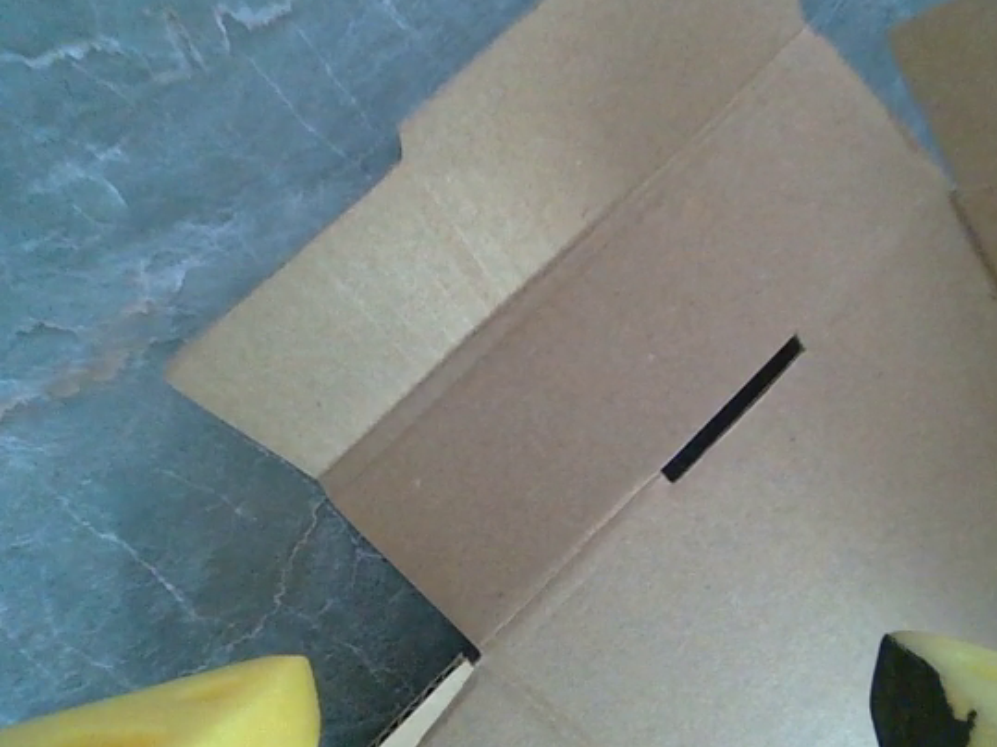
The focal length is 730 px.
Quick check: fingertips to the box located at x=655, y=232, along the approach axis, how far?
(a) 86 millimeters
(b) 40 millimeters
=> a
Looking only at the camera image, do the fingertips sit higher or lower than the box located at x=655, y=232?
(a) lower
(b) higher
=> a
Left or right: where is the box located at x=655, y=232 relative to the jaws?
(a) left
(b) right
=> b
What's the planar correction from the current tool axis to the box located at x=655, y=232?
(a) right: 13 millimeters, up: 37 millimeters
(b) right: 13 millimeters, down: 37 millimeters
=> a
